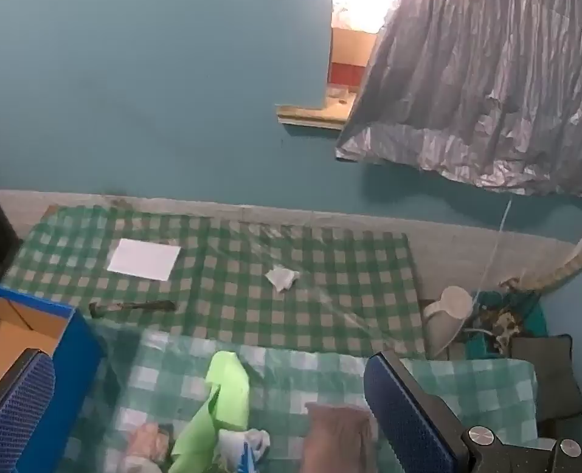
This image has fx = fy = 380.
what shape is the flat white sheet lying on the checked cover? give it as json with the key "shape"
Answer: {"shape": "rectangle"}
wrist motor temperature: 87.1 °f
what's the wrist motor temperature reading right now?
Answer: the wrist motor is reading 87.1 °f.
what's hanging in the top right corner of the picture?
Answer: it's a shiny grey curtain.
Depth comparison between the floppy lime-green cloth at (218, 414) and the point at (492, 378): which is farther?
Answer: the point at (492, 378)
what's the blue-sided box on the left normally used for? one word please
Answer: storage
